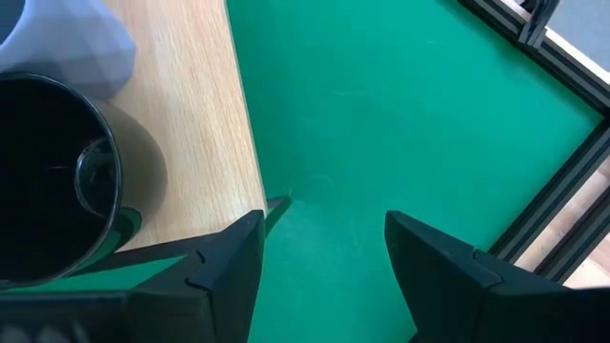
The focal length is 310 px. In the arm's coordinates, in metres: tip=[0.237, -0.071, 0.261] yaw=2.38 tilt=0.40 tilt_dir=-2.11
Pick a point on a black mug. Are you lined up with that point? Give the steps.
Black mug: pixel (83, 180)
Where the gripper would land: (334, 195)
Gap right in the image: about -0.191 m
Gap up in the image: about 0.017 m
Image right, in the arm's axes = (cos(yaw), sin(yaw)) = (cos(2.38), sin(2.38)) = (-0.724, 0.690)
Image up, in the arm's axes = (-sin(yaw), cos(yaw)) = (-0.690, -0.724)
Move = gap right * image right + gap up * image up = -0.191 * (-0.724, 0.690) + 0.017 * (-0.690, -0.724) = (0.127, -0.144) m
Target = tip + move = (0.237, -0.071) + (0.127, -0.144) = (0.364, -0.215) m
Distance to move = sqrt(0.127^2 + (-0.144)^2) = 0.192 m
Lined up (within 0.02 m)? 0.192 >= 0.02, so no
